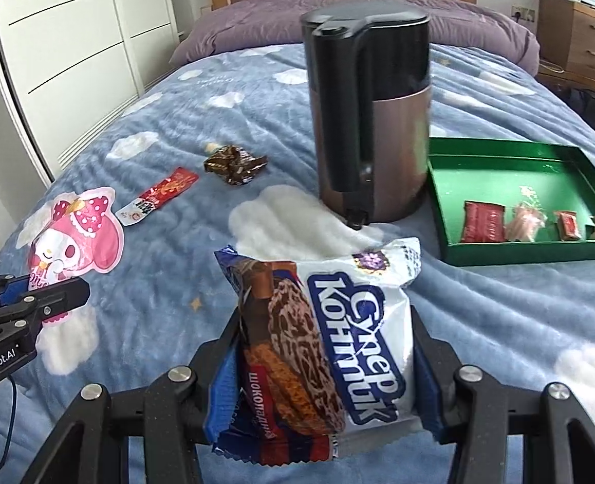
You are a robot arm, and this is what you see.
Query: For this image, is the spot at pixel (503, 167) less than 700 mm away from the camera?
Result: Yes.
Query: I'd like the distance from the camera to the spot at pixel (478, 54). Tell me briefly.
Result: Around 860 mm.
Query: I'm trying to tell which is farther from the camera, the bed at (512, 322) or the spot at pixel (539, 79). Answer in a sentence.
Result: The spot at pixel (539, 79) is the farther one.
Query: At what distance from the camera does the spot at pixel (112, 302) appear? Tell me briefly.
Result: Maybe 341 mm.
